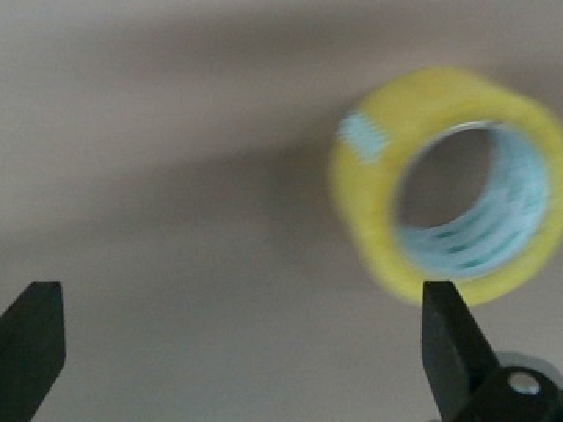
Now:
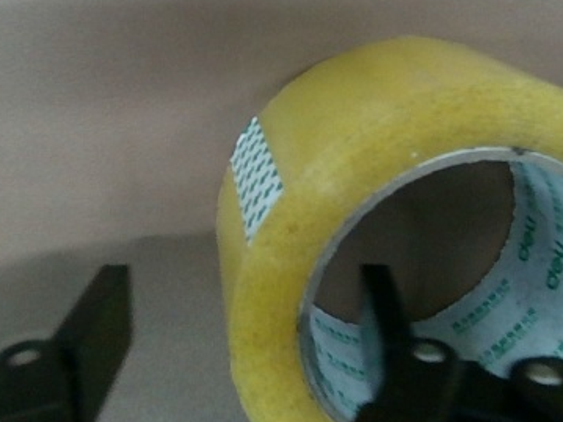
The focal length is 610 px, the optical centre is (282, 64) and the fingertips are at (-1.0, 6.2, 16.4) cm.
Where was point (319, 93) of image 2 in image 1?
[394, 95]
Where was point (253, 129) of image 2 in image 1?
[356, 115]
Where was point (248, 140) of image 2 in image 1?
[354, 117]
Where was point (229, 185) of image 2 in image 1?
[342, 144]
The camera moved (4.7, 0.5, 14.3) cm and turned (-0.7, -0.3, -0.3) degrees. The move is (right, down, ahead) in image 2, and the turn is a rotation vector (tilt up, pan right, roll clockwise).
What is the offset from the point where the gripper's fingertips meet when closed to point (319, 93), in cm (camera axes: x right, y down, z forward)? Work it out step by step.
Same point in image 1: (394, 95)
Lens distortion: small
Corrected for the turn = (394, 95) rotated by (0.7, 0.3, 0.3) degrees = (397, 88)
Parallax in x = 397 - 319 = 78 px
Pixels from centre = 397 - 282 = 115 px
Depth = (focal length * move right - pixels from centre * move ahead) / parallax = (610 * 4.7 - 115 * 14.3) / 78 = (2867 - 1644.5) / 78 = 1222.5 / 78 = 15.7 cm
Right of the camera = (x - centre x) * depth / focal length = (319 - 282) * 15.7 / 610 = 1.0 cm
Down from the camera = (y - centre y) * depth / focal length = (93 - 64) * 15.7 / 610 = 0.7 cm
Offset = (right, down, depth) - fingertips = (1.0, 0.7, 15.7) - (-1.0, 6.2, 16.4) = (2.0, -5.5, -0.7) cm
If I closed now, would that point be between the fingertips? no
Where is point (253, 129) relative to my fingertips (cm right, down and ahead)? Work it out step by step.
Same point in image 1: (356, 115)
Lens distortion: small
Corrected for the turn = (356, 115) rotated by (0.7, 0.3, 0.3) degrees = (359, 108)
Parallax in x = 359 - 253 = 106 px
Pixels from centre = 359 - 282 = 77 px
Depth = (focal length * move right - pixels from centre * move ahead) / parallax = (610 * 4.7 - 77 * 14.3) / 106 = (2867 - 1101.1) / 106 = 1765.9 / 106 = 16.7 cm
Right of the camera = (x - centre x) * depth / focal length = (253 - 282) * 16.7 / 610 = -0.8 cm
Down from the camera = (y - centre y) * depth / focal length = (129 - 64) * 16.7 / 610 = 1.8 cm
Offset = (right, down, depth) - fingertips = (-0.8, 1.8, 16.7) - (-1.0, 6.2, 16.4) = (0.2, -4.4, 0.3) cm
If I closed now, would that point be between the fingertips? no
